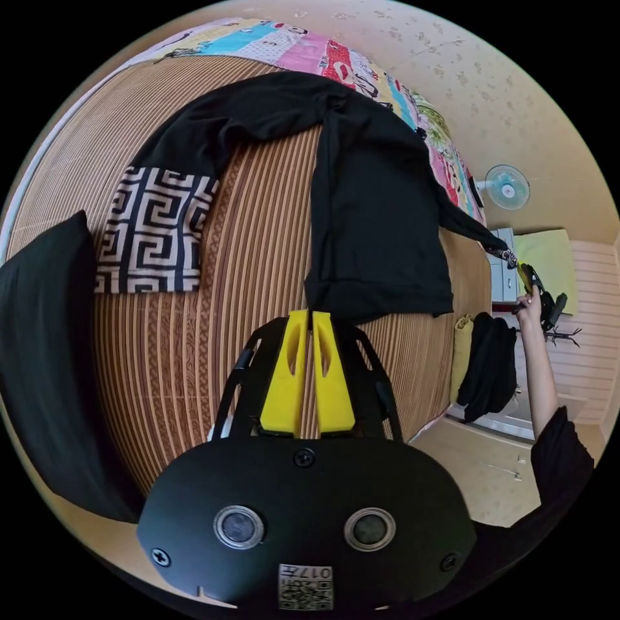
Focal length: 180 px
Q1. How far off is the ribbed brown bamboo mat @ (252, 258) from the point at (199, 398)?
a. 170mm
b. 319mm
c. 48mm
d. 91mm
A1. a

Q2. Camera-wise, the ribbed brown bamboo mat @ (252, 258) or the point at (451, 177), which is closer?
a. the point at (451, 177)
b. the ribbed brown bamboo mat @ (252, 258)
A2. b

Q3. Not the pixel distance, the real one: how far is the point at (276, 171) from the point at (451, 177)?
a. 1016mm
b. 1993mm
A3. a

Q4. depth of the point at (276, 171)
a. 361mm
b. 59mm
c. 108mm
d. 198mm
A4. d

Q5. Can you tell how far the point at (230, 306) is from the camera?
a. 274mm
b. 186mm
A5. b

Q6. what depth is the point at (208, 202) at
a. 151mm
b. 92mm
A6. a

